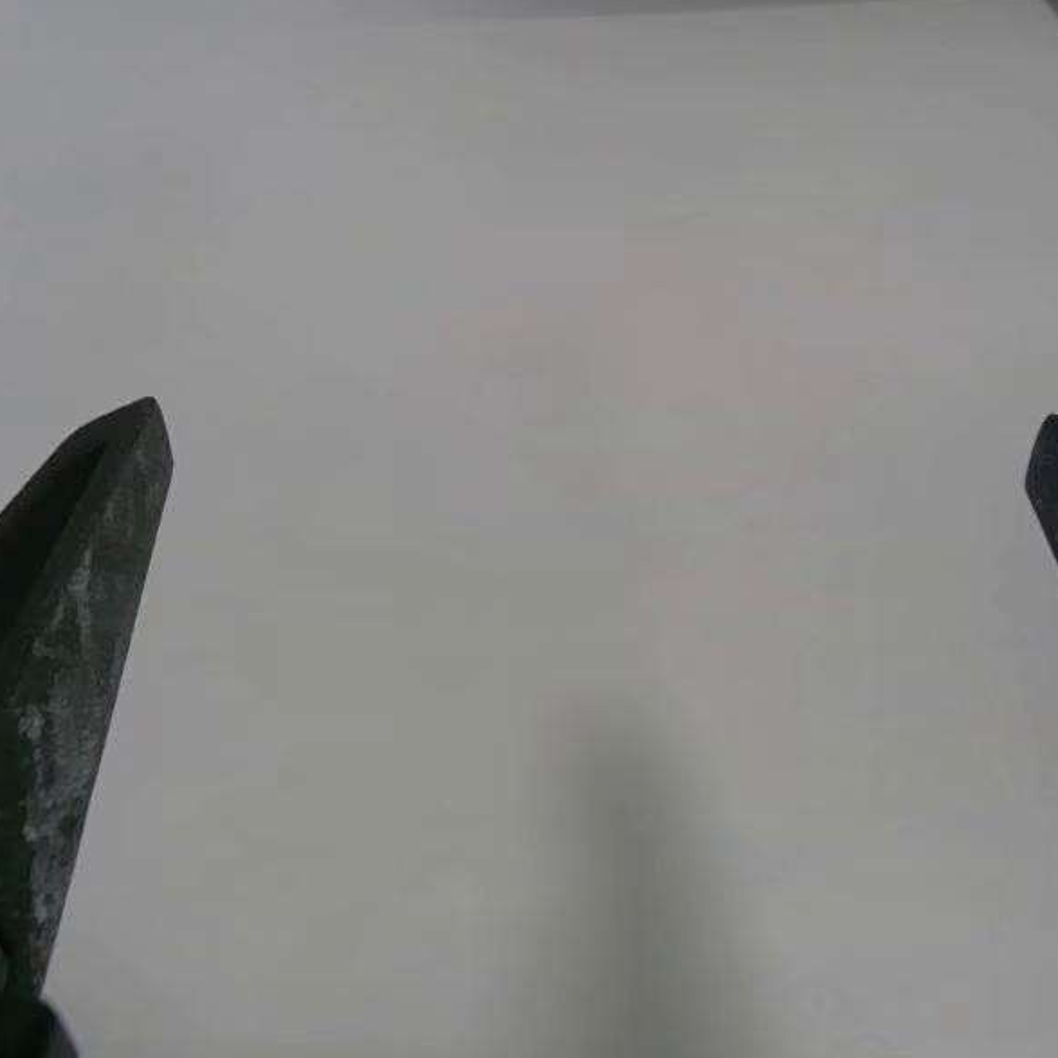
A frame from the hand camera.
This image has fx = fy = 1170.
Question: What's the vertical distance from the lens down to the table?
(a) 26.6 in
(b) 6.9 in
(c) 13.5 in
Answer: b

